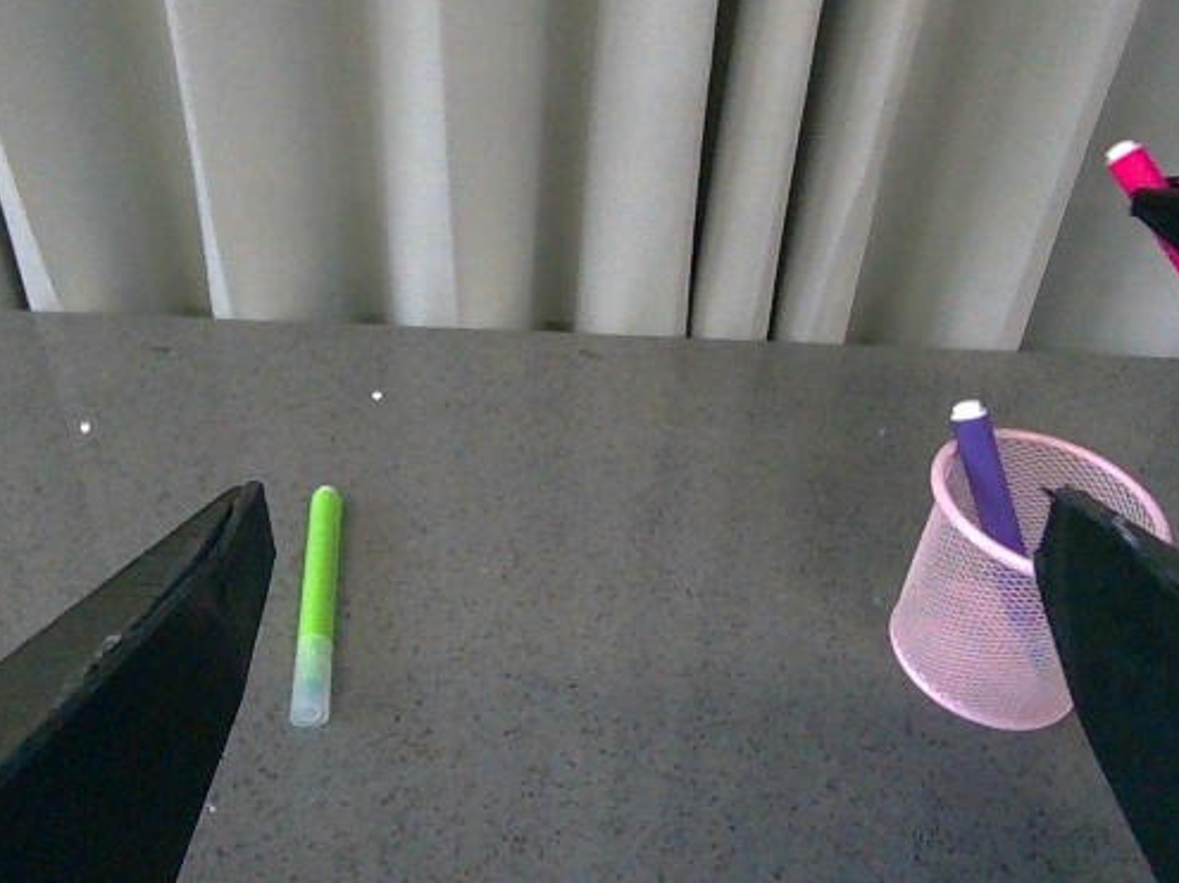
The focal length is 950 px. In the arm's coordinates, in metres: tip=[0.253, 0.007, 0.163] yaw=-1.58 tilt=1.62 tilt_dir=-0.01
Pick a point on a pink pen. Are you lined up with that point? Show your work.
Pink pen: at (1127, 163)
Spot straight below the gripper: below the picture
Error right in the picture ≈ 0.217 m
Error up in the picture ≈ 0.280 m
Picture right, in the arm's axes = (cos(yaw), sin(yaw)) = (cos(-1.58), sin(-1.58)) = (-0.009, -1.000)
Picture up, in the arm's axes = (-sin(yaw), cos(yaw)) = (1.000, -0.009)
Move = error right × picture right + error up × picture up = 0.217 × (-0.009, -1.000) + 0.280 × (1.000, -0.009) = (0.278, -0.220) m
Target = tip + move = (0.253, 0.007) + (0.278, -0.220) = (0.531, -0.213) m
Length of the move = √(0.278² + (-0.220)²) = 0.355 m
Lined up (within 0.02 m)? 0.355 ≥ 0.02, so no
